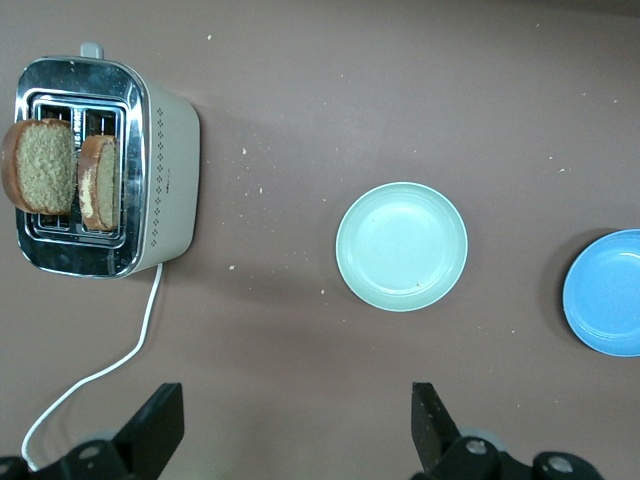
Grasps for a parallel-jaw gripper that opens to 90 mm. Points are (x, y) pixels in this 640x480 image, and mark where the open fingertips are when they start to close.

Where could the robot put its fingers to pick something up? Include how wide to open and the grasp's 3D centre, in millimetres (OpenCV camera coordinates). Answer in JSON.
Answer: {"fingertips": [[408, 276], [411, 319]], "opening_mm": 70, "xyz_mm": [137, 84, 612]}

